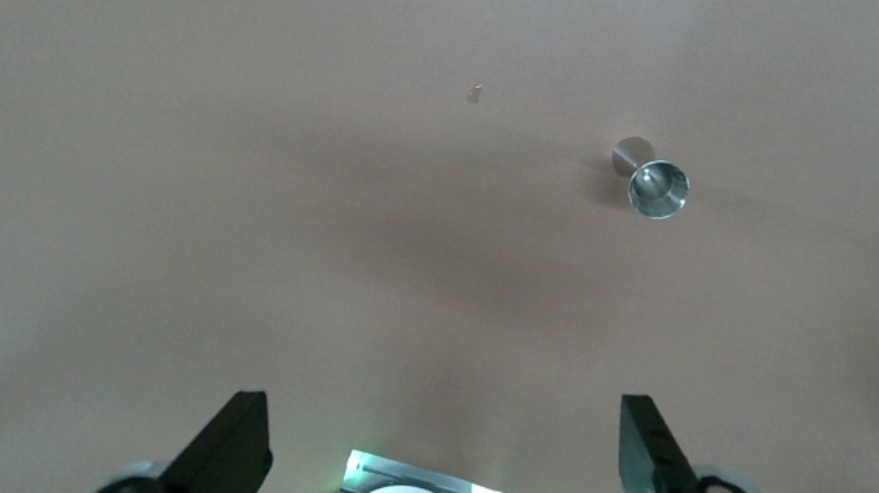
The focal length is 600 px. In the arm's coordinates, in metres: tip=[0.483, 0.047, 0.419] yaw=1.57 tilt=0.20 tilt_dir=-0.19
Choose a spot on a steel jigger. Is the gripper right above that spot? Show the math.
Steel jigger: pixel (653, 182)
Spot straight below the gripper: (490, 114)
Error right in the image ≈ 0.137 m
Error up in the image ≈ -0.042 m
Image right, in the arm's axes = (cos(yaw), sin(yaw)) = (cos(1.57), sin(1.57)) = (0.001, 1.000)
Image up, in the arm's axes = (-sin(yaw), cos(yaw)) = (-1.000, 0.001)
Move = error right × image right + error up × image up = 0.137 × (0.001, 1.000) + (-0.042) × (-1.000, 0.001) = (0.042, 0.137) m
Goal = tip + move = (0.483, 0.047) + (0.042, 0.137) = (0.525, 0.184) m
Distance to move = √(0.042² + 0.137²) = 0.143 m
Lined up (within 0.02 m)? 0.143 ≥ 0.02, so no
